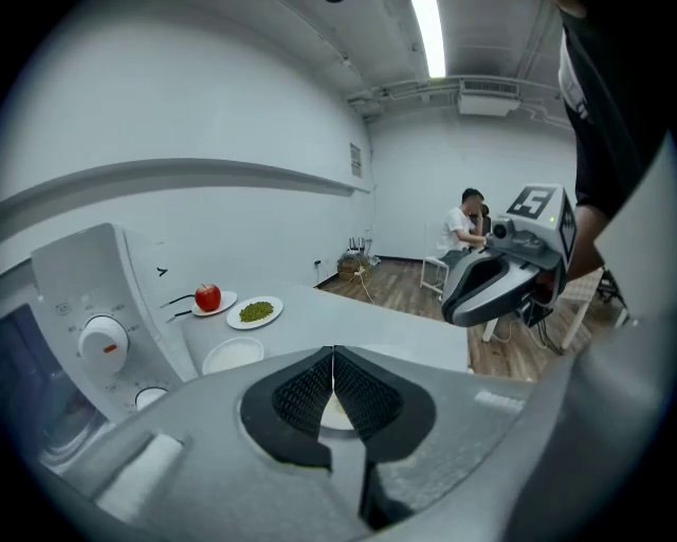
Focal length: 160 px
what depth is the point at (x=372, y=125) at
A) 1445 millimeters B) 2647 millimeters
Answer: B
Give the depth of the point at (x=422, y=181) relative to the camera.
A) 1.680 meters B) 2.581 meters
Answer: B
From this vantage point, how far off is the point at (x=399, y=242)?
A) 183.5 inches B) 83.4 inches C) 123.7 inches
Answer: C
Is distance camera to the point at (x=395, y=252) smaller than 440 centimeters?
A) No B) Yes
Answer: B
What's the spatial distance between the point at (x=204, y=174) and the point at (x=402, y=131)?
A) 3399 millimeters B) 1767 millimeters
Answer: A
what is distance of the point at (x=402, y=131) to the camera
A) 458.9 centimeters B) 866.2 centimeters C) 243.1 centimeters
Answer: C
